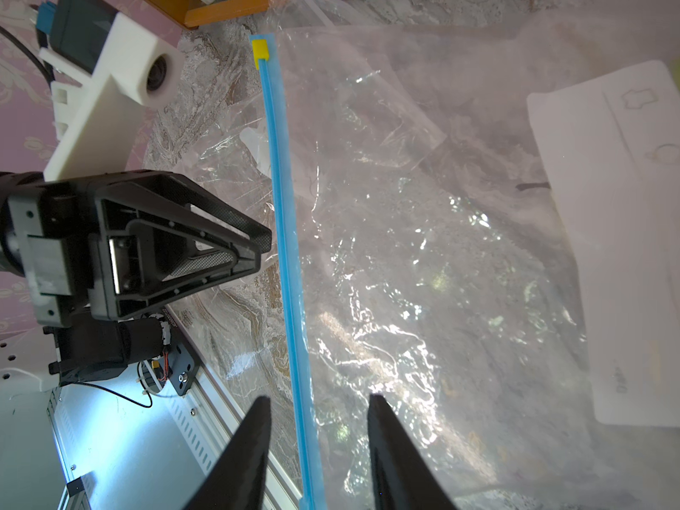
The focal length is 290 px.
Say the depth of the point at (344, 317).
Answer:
Its depth is about 314 mm.
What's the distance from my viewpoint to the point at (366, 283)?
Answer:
It's 302 mm away.
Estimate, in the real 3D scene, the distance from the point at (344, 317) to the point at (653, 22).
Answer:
Approximately 313 mm.
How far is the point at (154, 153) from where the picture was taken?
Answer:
It's roughly 504 mm from the lens.
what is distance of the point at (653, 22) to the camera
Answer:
Roughly 209 mm.
